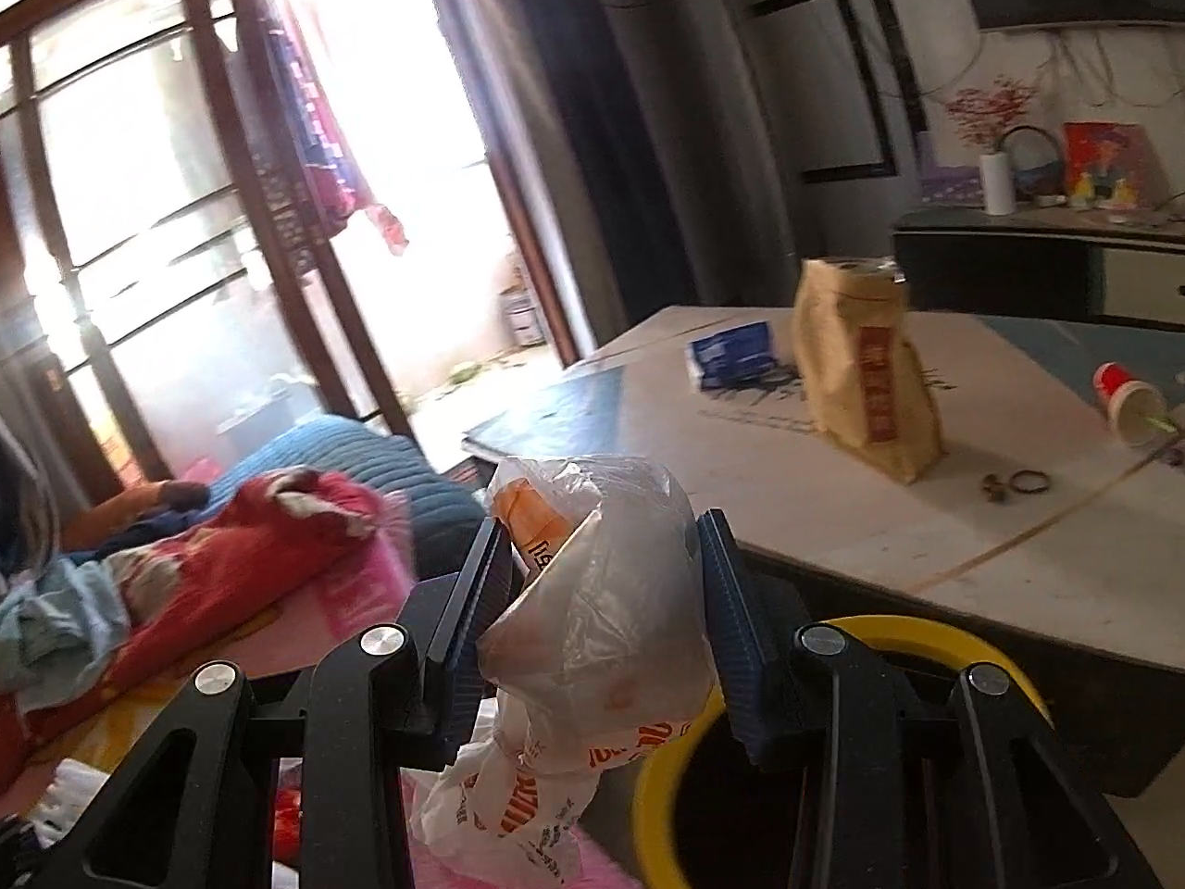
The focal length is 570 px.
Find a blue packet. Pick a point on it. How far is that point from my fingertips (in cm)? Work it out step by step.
Where the fingertips would meet: pixel (599, 557), depth ≈ 12.9 cm
Blue packet: pixel (729, 351), depth ≈ 100.2 cm
Forward = object depth - fingertip depth = 100.2 - 12.9 = 87.3 cm
Right of the fingertips ≈ 23.9 cm
Down from the fingertips ≈ -12.4 cm
Straight-line distance = sqrt(forward^2 + right^2 + down^2) = sqrt(87.3^2 + 23.9^2 + (-12.4)^2) = 91.4 cm
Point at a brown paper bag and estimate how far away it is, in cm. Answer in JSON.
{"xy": [866, 386], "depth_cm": 58.9}
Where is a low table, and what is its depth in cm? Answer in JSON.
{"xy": [1014, 550], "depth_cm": 44.8}
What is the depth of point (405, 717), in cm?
6.7
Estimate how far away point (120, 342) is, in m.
1.248
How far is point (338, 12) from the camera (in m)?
2.032
